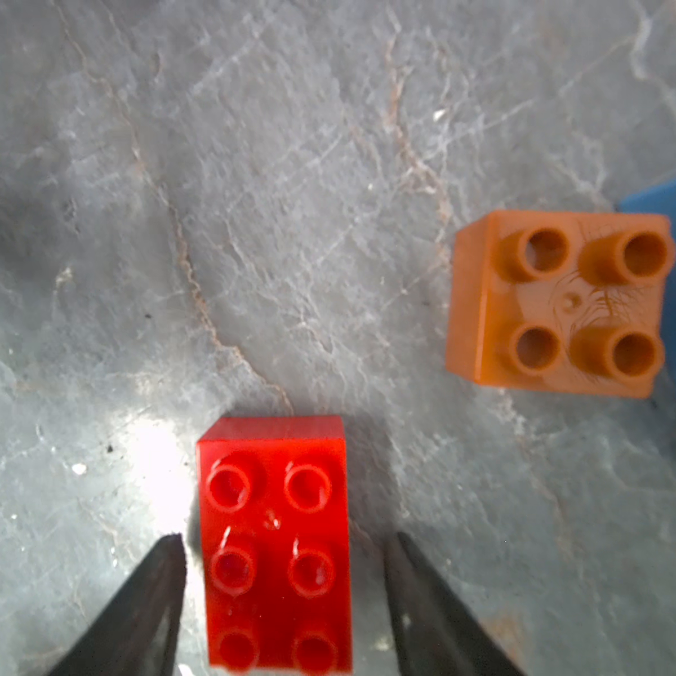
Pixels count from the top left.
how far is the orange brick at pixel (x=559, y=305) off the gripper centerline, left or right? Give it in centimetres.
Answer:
right: 5.1 centimetres
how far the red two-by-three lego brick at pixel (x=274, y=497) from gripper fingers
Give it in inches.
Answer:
1.0 inches
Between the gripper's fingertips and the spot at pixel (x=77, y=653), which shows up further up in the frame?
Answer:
the gripper's fingertips
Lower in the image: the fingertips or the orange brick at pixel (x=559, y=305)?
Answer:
the fingertips
